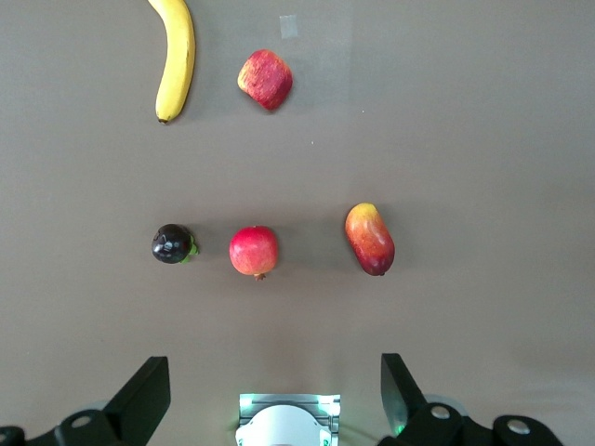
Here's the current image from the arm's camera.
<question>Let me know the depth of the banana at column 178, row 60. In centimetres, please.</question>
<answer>It's 50.0 cm away.</answer>
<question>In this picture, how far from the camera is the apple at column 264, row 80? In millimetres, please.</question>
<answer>Roughly 485 mm from the viewpoint.</answer>
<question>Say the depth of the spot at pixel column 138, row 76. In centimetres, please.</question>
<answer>53.3 cm.</answer>
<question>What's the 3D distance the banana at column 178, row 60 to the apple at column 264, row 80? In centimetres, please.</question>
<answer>Around 12.8 cm, point to point.</answer>
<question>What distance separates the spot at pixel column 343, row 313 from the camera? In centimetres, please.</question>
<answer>Approximately 64.5 cm.</answer>
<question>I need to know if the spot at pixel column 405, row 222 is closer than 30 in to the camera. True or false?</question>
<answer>true</answer>
